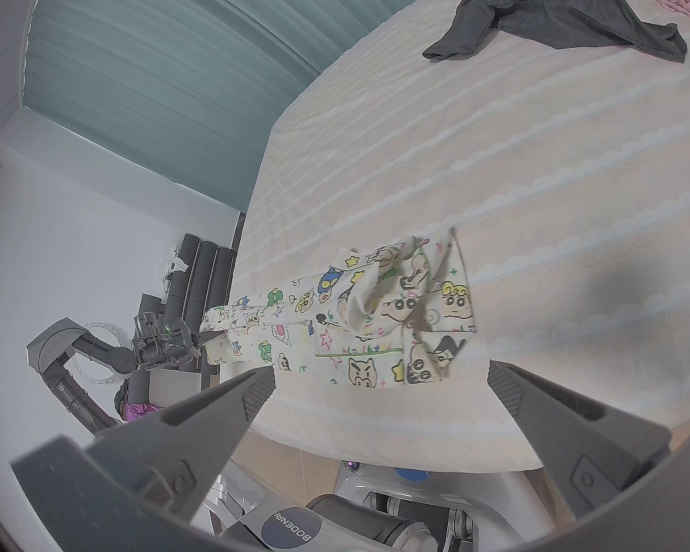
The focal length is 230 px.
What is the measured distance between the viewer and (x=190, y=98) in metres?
1.247

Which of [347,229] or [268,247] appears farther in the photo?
[268,247]

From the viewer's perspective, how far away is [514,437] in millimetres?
156

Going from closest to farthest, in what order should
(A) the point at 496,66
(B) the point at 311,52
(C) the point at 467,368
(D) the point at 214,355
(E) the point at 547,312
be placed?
(E) the point at 547,312
(C) the point at 467,368
(A) the point at 496,66
(D) the point at 214,355
(B) the point at 311,52

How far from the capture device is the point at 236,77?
1.167 meters

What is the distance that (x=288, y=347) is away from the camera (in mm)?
405

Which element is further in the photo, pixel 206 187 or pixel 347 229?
pixel 206 187

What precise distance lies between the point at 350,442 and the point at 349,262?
26.6 cm

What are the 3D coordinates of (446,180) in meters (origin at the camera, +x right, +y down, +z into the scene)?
(0.137, -0.130, 0.279)

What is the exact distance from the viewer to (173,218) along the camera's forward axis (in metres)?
1.951

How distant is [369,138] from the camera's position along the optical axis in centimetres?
44.0

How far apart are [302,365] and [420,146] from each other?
0.412 m

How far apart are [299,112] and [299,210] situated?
680mm

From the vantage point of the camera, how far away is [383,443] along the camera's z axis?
0.252 meters

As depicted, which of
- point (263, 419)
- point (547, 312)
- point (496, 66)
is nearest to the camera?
point (547, 312)

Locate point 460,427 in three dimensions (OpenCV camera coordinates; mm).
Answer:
(111, 157, 195)

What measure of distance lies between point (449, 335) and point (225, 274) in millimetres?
2318

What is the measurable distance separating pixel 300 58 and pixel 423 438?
1.786 meters

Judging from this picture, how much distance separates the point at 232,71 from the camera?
44.05 inches

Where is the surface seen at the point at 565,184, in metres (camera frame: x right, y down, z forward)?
(0.230, -0.092, 0.164)

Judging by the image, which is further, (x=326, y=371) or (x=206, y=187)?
(x=206, y=187)

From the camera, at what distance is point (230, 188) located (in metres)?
2.197

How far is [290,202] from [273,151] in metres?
0.557
